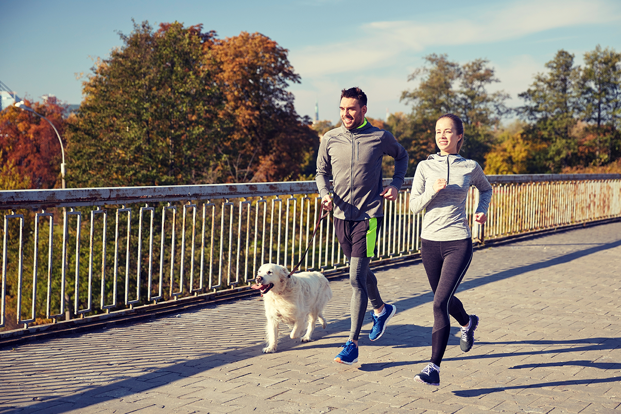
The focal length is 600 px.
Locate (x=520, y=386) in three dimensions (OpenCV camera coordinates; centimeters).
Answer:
(147, 126, 413)

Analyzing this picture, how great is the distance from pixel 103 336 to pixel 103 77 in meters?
36.2

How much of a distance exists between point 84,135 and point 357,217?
34.7 m

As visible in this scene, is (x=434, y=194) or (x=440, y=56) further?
(x=440, y=56)

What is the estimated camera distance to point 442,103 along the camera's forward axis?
73650mm

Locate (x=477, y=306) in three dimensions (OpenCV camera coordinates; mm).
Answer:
(1887, 1125, 6700)

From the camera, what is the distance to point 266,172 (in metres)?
38.2

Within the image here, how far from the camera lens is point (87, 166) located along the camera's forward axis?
34.8 meters

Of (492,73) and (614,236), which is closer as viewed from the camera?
(614,236)

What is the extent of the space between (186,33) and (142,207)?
3295 centimetres

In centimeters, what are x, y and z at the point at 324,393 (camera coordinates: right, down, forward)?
(9, 124, 394)

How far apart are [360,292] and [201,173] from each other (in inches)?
1252

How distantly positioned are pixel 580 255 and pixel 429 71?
67277 mm

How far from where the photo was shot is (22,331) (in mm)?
5158

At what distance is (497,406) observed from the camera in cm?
374

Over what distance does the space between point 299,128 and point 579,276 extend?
34.4 metres

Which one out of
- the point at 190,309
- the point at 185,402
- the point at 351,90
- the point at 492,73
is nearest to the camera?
the point at 185,402

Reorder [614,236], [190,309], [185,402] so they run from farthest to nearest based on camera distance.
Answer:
[614,236], [190,309], [185,402]

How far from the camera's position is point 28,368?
174 inches

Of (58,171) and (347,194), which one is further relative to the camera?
(58,171)

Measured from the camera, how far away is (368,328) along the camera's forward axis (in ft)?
18.8

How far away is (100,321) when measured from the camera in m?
5.83

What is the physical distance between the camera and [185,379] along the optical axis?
13.9 feet
